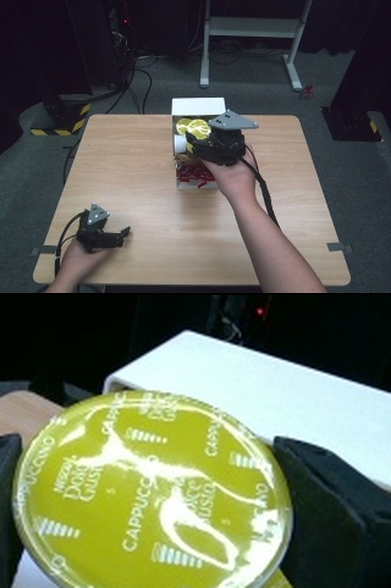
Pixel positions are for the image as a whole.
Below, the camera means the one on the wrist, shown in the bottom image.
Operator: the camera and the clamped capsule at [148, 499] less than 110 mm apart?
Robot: Yep
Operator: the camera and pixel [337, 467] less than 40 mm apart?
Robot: Nope
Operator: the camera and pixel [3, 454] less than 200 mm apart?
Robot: Yep
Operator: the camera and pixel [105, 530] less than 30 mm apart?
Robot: Nope
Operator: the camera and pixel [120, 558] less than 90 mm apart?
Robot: Yep
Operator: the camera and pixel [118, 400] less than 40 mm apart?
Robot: Nope
